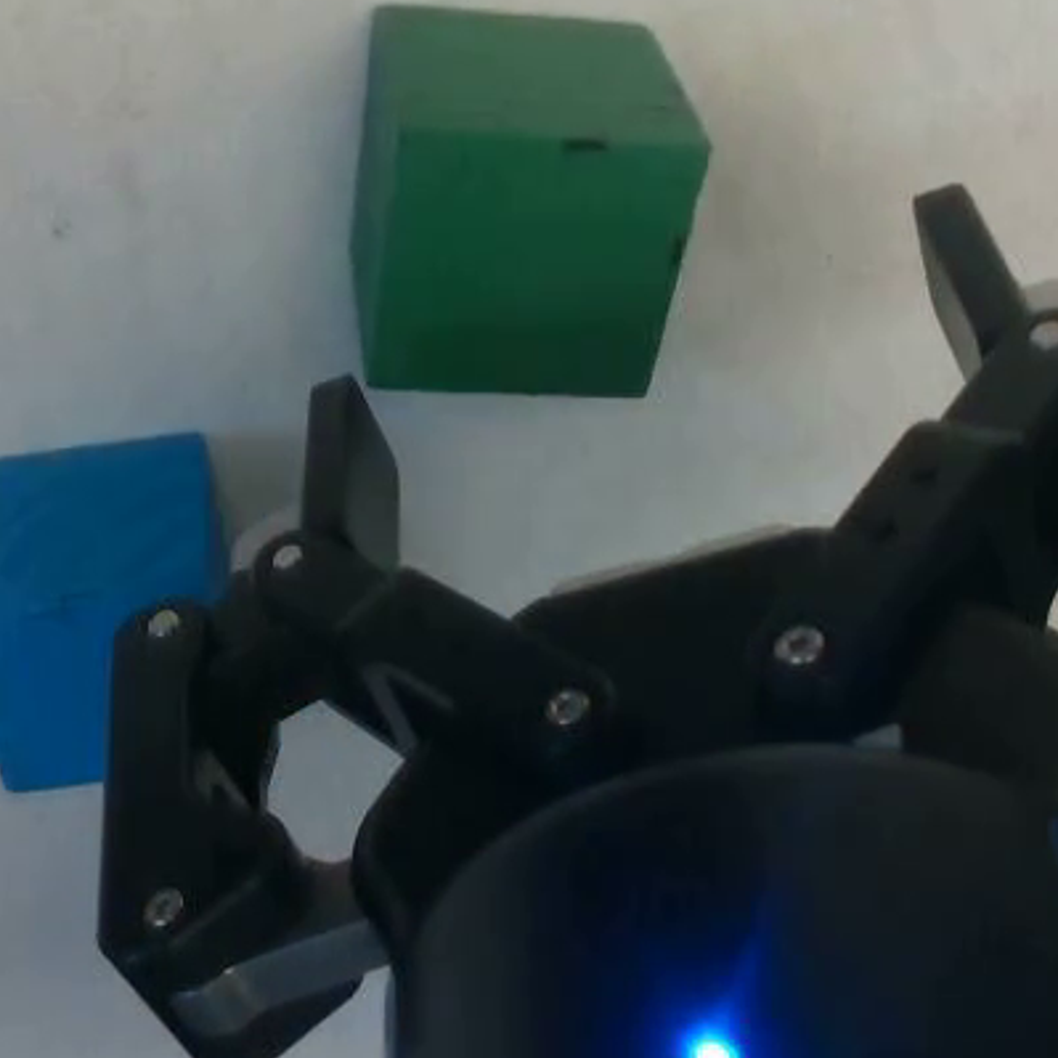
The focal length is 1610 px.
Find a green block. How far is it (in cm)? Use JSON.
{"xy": [536, 149], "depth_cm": 24.8}
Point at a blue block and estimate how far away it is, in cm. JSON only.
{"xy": [78, 536], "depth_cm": 31.3}
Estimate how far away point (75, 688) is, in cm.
30.9
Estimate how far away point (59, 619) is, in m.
0.299
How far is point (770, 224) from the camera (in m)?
0.318
